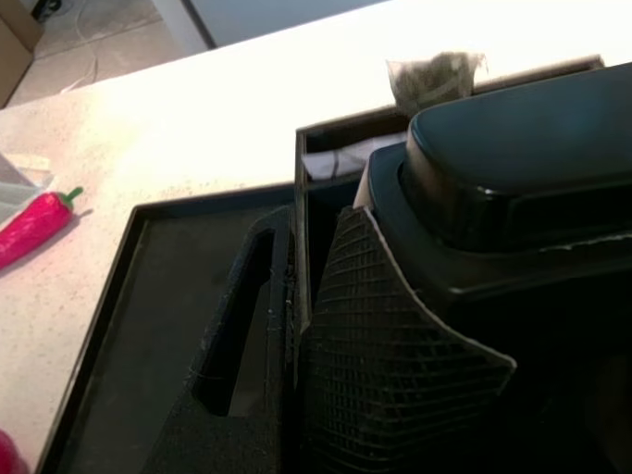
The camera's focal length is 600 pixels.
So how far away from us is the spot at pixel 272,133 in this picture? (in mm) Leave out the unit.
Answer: 502
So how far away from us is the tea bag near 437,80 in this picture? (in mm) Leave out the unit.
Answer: 300
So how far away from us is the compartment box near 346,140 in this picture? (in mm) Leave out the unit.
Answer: 328
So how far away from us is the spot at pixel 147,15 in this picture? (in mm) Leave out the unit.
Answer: 2753
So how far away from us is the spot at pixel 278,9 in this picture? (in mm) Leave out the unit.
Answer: 1926
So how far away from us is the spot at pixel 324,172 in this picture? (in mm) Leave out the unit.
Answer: 324
